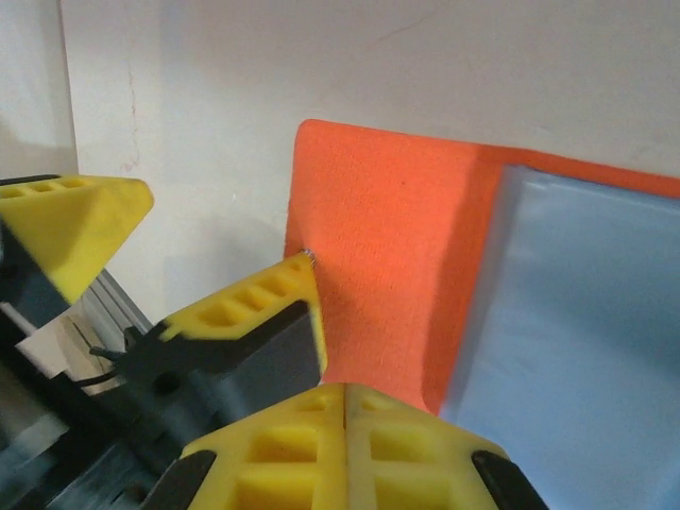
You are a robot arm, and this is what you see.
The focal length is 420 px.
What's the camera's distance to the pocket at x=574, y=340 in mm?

119

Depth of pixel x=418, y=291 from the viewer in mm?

155

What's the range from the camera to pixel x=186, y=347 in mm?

98

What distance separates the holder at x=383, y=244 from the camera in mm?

163

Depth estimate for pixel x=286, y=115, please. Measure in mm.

197

